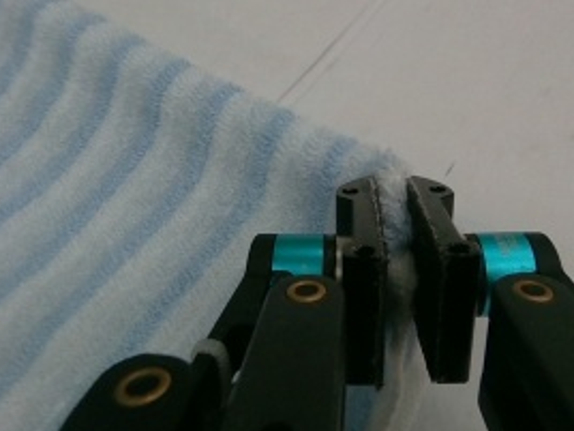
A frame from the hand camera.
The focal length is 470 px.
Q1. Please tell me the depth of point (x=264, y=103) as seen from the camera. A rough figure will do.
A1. Depth: 0.14 meters.

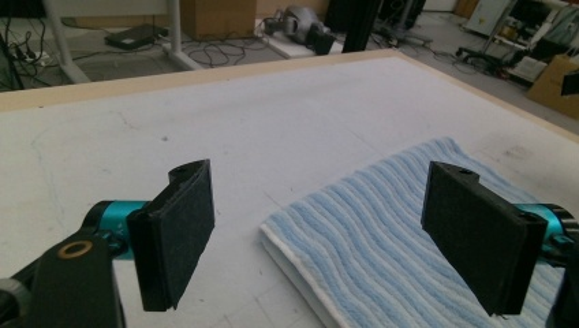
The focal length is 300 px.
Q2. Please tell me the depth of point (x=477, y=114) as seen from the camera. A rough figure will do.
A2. Depth: 0.46 meters.

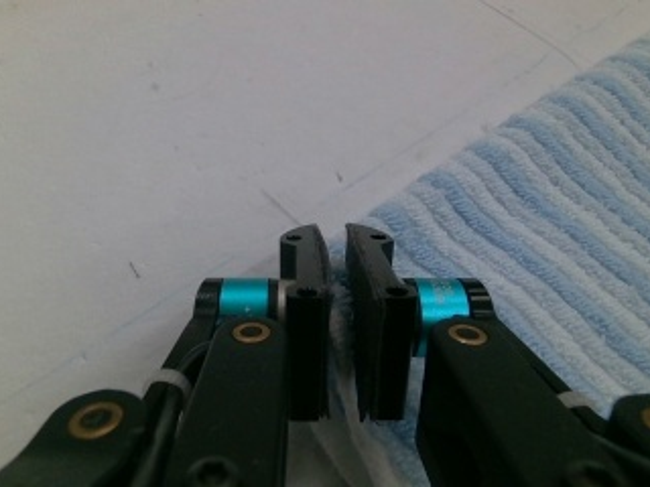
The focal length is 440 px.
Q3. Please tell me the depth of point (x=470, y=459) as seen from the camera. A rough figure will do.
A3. Depth: 0.06 meters.

